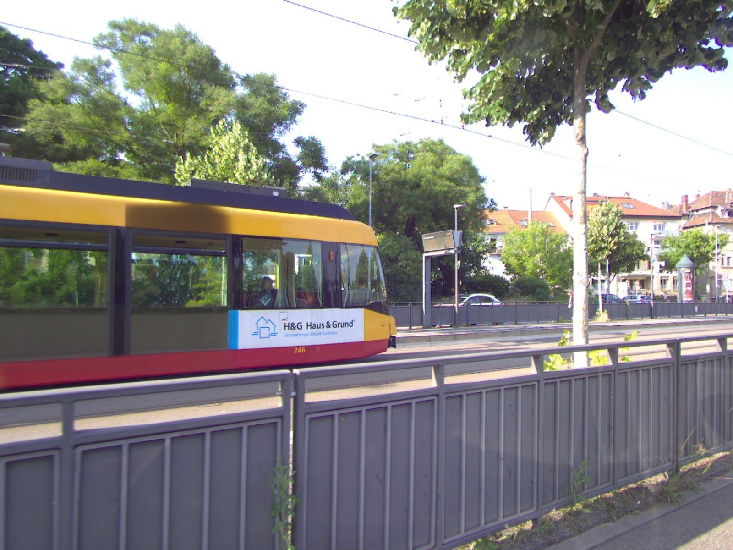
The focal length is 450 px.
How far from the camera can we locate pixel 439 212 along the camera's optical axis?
29210 mm

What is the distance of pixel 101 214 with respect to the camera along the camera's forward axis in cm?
672

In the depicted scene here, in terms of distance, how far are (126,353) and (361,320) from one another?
432cm

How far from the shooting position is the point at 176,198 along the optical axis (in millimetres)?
7346

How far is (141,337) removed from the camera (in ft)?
22.6

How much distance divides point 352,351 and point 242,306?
2.47 m

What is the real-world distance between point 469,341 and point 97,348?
34.0 ft

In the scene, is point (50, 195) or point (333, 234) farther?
point (333, 234)

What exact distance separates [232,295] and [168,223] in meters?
1.53

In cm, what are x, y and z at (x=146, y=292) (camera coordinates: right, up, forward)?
(-351, -27, 707)

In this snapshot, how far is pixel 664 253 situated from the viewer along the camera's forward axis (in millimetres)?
65212

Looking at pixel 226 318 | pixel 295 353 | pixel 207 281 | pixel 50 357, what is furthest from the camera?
pixel 207 281

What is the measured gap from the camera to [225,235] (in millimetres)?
7715

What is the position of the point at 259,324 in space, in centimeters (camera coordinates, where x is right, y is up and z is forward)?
(-190, -85, 793)

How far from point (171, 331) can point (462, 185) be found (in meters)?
21.9

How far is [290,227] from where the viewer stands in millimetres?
8363

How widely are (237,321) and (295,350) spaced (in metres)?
1.22

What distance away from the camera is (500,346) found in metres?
12.7

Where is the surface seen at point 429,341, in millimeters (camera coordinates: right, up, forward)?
(1869, -1912, 13512)

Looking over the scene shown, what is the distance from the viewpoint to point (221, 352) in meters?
7.57

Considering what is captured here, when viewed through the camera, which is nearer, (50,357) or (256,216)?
(50,357)

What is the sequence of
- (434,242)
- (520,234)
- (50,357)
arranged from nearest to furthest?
1. (50,357)
2. (434,242)
3. (520,234)

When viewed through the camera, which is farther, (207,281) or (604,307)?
(604,307)
